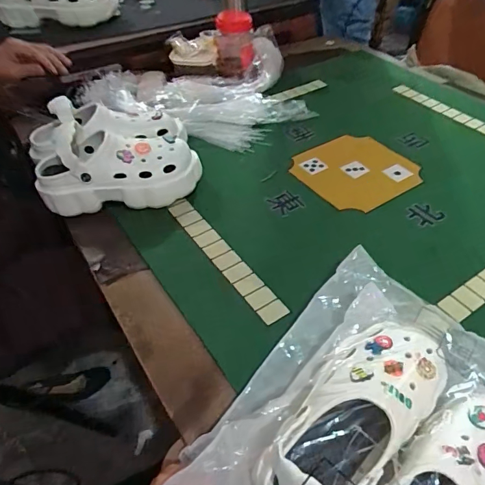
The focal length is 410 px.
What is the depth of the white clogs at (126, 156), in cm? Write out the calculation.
Opposite edges: (30, 155), (198, 156)
Physical size ≈ 29.8 cm
Size in the image = √((198 - 30)² + (156 - 155)²) = 168 px
Distance = focal length · physical size / size in the image = 410 · 29.8 / 168 = 72.7 cm
